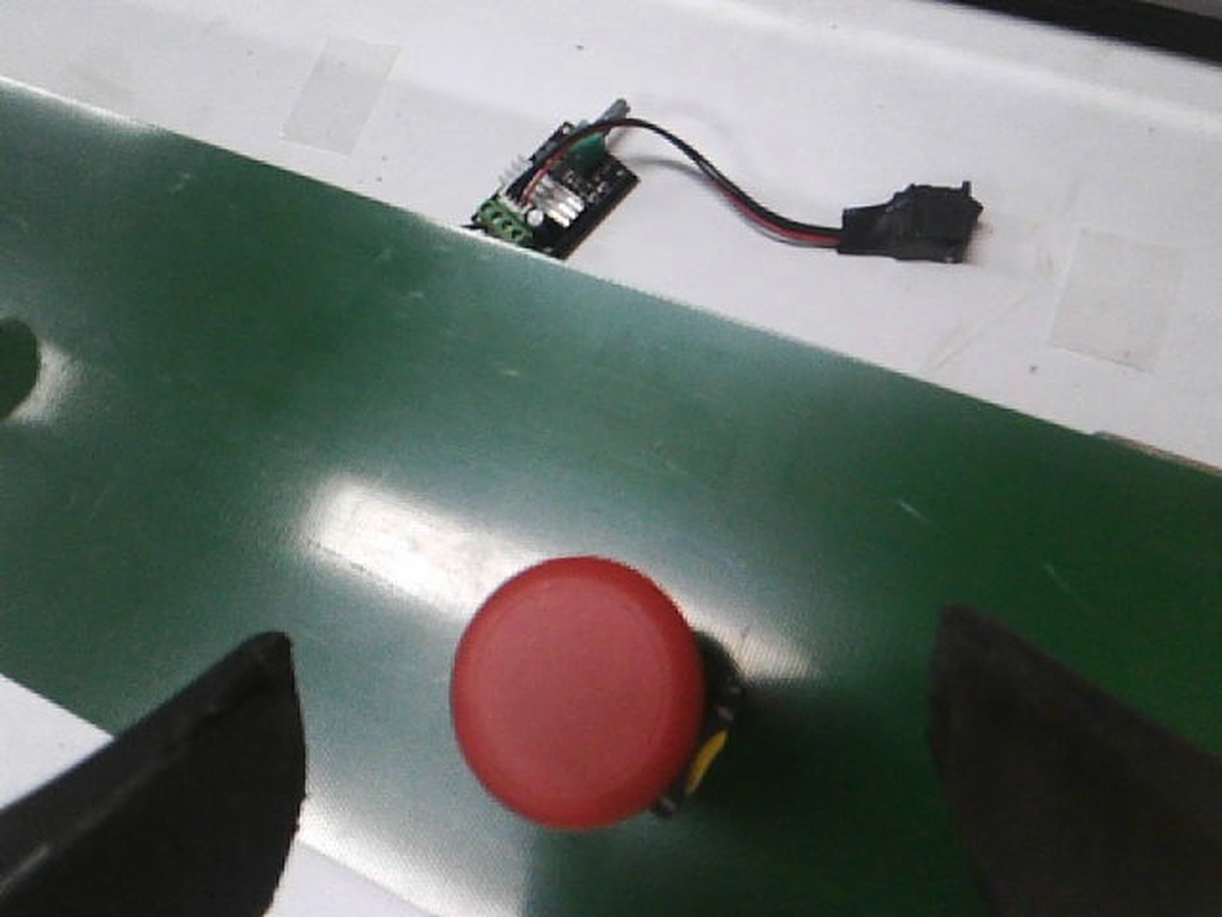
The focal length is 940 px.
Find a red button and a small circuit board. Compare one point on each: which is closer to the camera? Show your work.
Red button: at (579, 673), depth ≈ 12.8 cm
Small circuit board: at (554, 195), depth ≈ 31.5 cm
Depths: 12.8 < 31.5
Closer: red button
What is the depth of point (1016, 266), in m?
0.292
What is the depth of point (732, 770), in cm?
19.8
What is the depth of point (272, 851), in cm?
10.3
